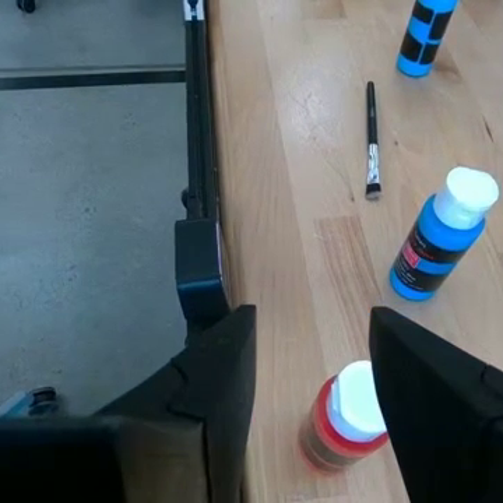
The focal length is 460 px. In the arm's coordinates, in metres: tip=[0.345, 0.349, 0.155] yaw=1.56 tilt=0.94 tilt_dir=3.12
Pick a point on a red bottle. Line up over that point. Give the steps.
Red bottle: at (344, 414)
Going straight down, the gripper lands at: (292, 450)
Error right in the image ≈ 0.014 m
Error up in the image ≈ -0.005 m (as if seen from straight overhead; perspective puts the point's pixel above the landing spot)
Image right, in the arm's axes = (cos(yaw), sin(yaw)) = (cos(1.56), sin(1.56)) = (0.011, 1.000)
Image up, in the arm's axes = (-sin(yaw), cos(yaw)) = (-1.000, 0.011)
Move = error right × image right + error up × image up = 0.014 × (0.011, 1.000) + (-0.005) × (-1.000, 0.011) = (0.005, 0.014) m
New position = tip + move = (0.345, 0.349) + (0.005, 0.014) = (0.350, 0.363) m
Length of the move = √(0.005² + 0.014²) = 0.015 m
Lined up before the move (within 0.02 m)? 0.015 < 0.02, so yes
